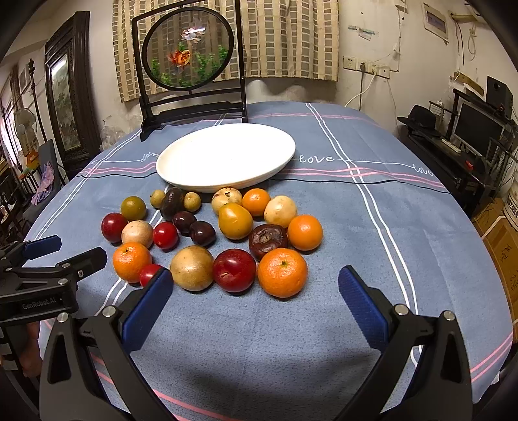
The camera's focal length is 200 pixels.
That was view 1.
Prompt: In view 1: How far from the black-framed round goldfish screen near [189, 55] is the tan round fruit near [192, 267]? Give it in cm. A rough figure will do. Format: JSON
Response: {"answer_cm": 62}

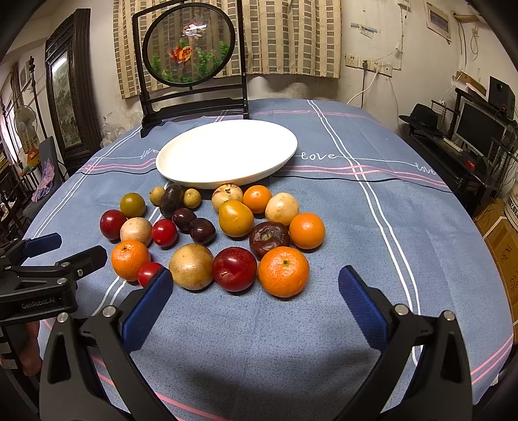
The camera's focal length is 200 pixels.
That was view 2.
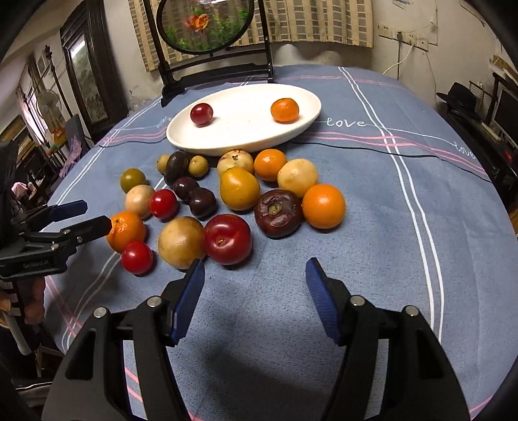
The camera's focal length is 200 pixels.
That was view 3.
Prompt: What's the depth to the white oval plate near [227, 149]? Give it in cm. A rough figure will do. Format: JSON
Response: {"answer_cm": 22}

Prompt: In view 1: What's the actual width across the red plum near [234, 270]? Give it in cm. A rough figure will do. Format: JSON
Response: {"answer_cm": 4}

